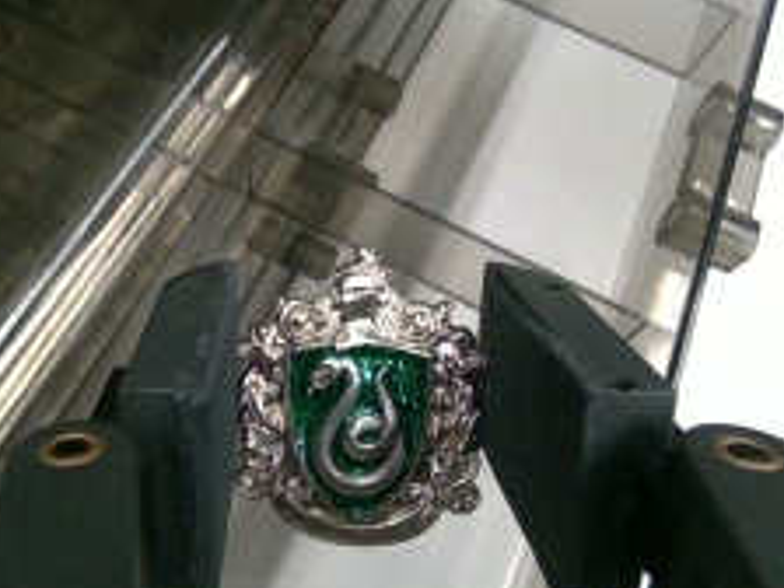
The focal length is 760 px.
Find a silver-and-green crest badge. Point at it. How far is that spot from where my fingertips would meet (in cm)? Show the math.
Where the fingertips would meet: pixel (359, 327), depth ≈ 11.4 cm
Silver-and-green crest badge: pixel (358, 411), depth ≈ 8.7 cm
Ahead = object depth − fingertip depth = 8.7 − 11.4 = -2.7 cm
Right of the fingertips ≈ -0.2 cm
Down from the fingertips ≈ 0.8 cm
Total distance = √(ahead² + right² + down²) = √((-2.7)² + (-0.2)² + 0.8²) = 2.8 cm
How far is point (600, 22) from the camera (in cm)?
26.7
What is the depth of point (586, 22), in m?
0.266
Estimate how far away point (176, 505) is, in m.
0.076
